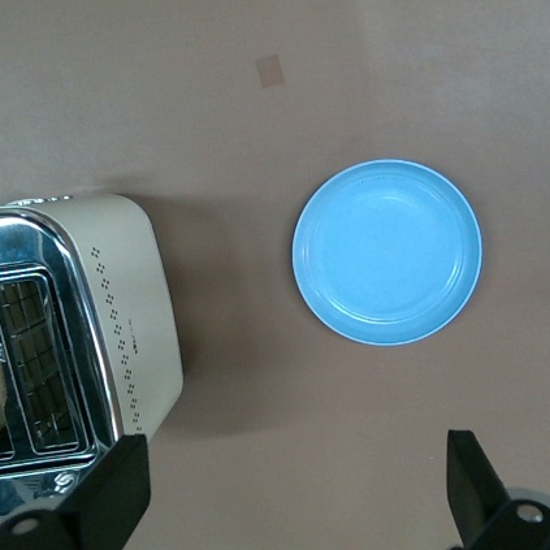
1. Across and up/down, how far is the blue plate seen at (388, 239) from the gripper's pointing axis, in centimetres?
Right 6.9 cm and up 4.1 cm
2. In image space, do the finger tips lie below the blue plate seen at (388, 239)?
Yes
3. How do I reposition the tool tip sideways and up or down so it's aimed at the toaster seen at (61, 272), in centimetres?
Left 19.1 cm and up 2.9 cm
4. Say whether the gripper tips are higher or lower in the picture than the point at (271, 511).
Higher
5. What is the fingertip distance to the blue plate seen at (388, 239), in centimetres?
39.3 cm
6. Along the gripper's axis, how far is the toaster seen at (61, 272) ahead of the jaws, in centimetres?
20.9 cm
